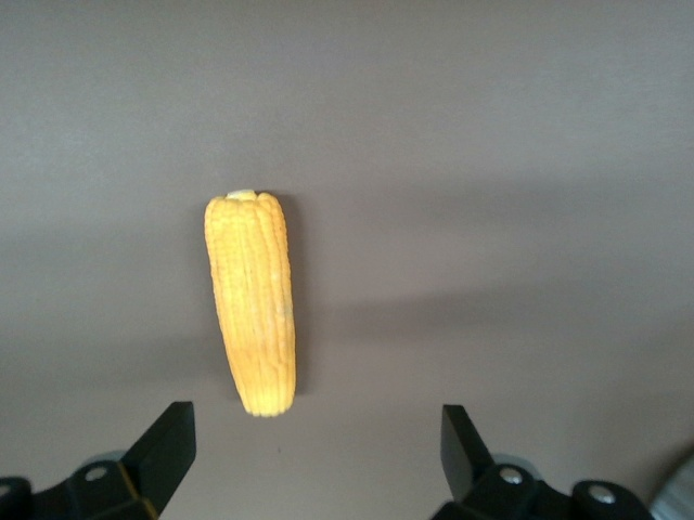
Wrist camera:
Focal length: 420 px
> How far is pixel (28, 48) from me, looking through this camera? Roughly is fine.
26 cm
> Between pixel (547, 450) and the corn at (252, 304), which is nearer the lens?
the corn at (252, 304)
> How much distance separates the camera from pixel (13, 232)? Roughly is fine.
29 cm
